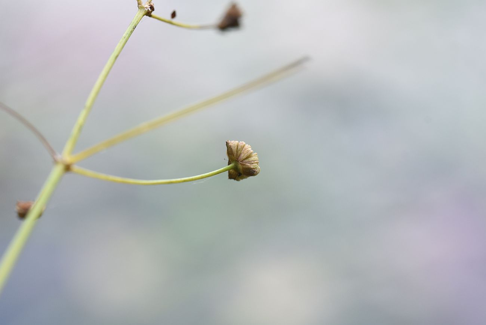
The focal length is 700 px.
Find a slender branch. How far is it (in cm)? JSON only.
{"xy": [184, 112], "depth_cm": 8.1}
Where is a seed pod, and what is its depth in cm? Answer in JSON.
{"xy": [241, 160], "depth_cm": 10.9}
